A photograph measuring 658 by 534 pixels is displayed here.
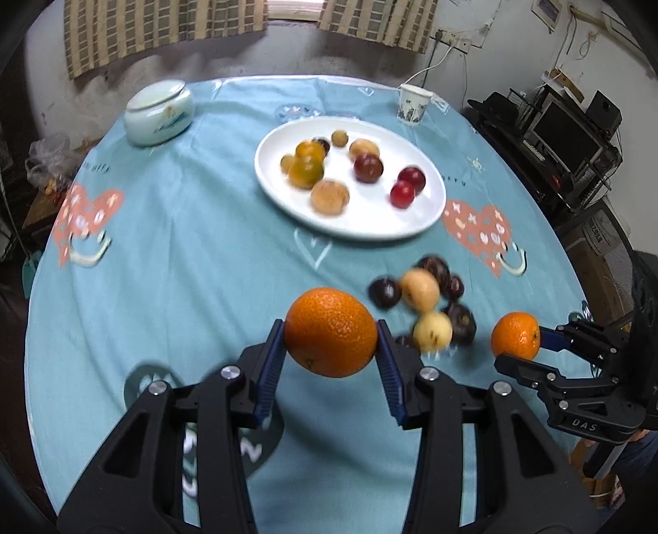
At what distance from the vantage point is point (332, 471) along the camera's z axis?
15.3 centimetres

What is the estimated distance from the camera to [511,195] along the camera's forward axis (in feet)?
1.289

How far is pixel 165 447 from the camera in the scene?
44mm

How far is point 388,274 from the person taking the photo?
0.260 meters

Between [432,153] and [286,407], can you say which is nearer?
[286,407]

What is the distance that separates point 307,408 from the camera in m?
0.181

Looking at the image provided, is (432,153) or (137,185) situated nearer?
(137,185)

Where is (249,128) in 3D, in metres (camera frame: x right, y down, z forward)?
(-0.132, -0.220, 0.365)

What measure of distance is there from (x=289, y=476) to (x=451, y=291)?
0.237m

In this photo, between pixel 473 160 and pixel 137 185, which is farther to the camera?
pixel 473 160

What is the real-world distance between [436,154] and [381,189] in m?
0.195

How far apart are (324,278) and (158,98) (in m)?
0.381

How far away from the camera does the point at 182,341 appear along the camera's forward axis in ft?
0.616

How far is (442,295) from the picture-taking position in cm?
26.1

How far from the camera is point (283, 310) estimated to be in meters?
0.224

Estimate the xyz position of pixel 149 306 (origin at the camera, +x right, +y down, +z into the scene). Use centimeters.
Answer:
(-17.1, 4.4, 19.5)

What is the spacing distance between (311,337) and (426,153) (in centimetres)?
43.3
